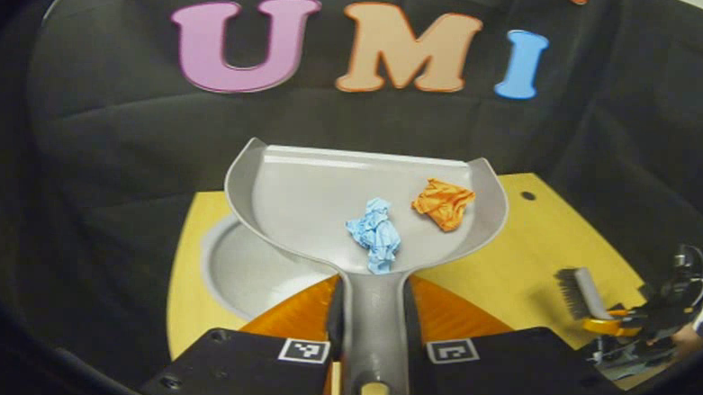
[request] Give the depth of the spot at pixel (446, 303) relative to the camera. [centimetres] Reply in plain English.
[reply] 10.3cm from the camera.
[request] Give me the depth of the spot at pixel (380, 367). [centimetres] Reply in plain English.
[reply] About 9.3cm.
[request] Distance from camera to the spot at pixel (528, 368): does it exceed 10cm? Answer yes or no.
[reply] no
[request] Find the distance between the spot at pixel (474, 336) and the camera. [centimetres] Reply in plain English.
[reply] Roughly 7.8cm from the viewpoint.
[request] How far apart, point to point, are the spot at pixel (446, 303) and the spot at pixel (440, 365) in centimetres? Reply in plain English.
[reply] It's about 4.5cm.
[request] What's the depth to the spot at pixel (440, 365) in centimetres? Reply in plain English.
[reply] Around 6.1cm.
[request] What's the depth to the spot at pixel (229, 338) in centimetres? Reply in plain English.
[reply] Roughly 7.3cm from the viewpoint.
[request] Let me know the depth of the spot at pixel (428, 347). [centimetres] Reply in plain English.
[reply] Looks like 7.0cm.
